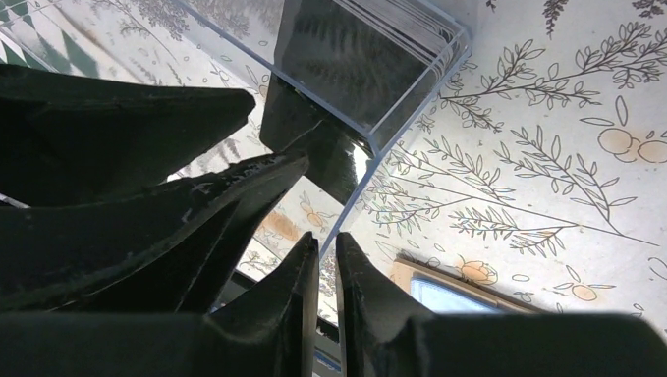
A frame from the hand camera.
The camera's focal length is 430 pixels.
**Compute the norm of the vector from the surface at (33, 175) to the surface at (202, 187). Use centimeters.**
4.9 cm

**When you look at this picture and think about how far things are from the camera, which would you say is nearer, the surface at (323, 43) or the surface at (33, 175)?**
the surface at (33, 175)

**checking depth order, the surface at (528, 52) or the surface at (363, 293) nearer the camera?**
the surface at (363, 293)

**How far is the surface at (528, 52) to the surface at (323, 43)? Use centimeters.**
6.3 cm

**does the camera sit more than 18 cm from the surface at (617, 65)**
no

